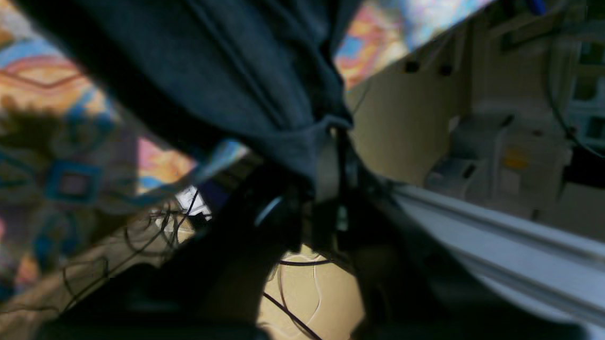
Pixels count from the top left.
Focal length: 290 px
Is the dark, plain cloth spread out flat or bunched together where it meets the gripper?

Bunched together

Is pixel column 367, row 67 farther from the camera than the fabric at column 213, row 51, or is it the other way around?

Pixel column 367, row 67

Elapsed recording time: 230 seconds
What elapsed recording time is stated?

230 seconds

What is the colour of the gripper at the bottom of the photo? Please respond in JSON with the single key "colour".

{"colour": "black"}

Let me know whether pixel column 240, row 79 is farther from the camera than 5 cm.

Yes

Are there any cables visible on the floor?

Yes, there are.

